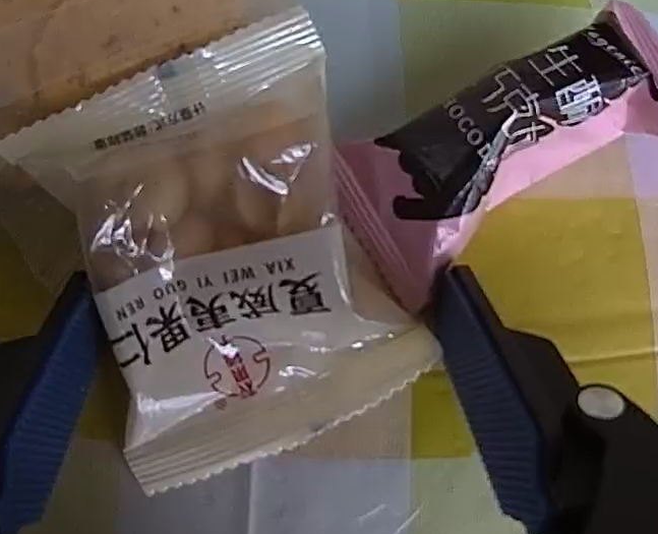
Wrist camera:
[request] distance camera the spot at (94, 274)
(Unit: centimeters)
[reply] 11 cm
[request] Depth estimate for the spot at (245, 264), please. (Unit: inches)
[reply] 4 in
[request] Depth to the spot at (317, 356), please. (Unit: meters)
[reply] 0.12 m
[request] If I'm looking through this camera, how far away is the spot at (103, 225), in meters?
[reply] 0.11 m
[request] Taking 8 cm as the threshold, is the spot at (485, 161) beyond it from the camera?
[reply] Yes
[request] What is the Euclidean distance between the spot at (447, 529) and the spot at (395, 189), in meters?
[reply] 0.07 m
